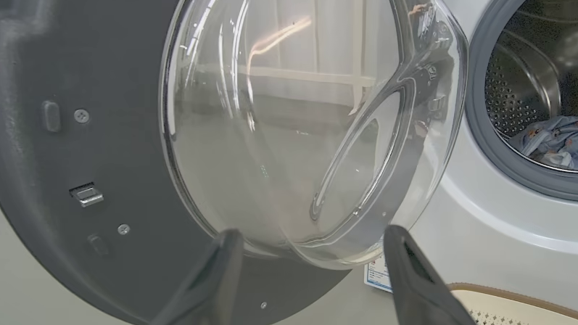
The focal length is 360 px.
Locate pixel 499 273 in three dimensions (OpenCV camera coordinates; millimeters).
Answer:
(331, 177, 516)

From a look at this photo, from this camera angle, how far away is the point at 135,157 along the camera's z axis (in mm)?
208

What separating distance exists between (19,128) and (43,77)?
25 mm

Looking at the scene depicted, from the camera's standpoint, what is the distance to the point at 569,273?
0.46 metres

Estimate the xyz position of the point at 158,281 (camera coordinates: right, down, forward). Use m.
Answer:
(-0.086, 0.080, 0.237)

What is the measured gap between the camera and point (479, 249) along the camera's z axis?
518mm

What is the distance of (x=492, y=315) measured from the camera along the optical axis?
50.8 cm

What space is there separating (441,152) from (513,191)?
232mm

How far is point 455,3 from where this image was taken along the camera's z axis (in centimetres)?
41.7

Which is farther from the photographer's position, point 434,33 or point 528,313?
point 528,313

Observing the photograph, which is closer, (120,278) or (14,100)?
(14,100)

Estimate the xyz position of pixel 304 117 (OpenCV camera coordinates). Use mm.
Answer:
(12, -32, 255)

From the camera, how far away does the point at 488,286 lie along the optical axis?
50.6 cm

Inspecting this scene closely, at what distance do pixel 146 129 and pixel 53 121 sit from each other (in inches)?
1.78

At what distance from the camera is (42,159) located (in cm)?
17.6

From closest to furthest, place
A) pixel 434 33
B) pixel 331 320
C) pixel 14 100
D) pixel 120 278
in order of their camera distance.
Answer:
pixel 14 100, pixel 120 278, pixel 434 33, pixel 331 320

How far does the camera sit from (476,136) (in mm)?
470

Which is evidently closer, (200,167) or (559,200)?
(200,167)

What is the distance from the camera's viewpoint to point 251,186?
0.777 feet

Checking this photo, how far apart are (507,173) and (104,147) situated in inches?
19.27

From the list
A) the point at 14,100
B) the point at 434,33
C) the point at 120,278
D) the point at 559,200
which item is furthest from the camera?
the point at 559,200

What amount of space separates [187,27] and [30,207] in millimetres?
123

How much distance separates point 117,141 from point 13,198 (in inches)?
2.12
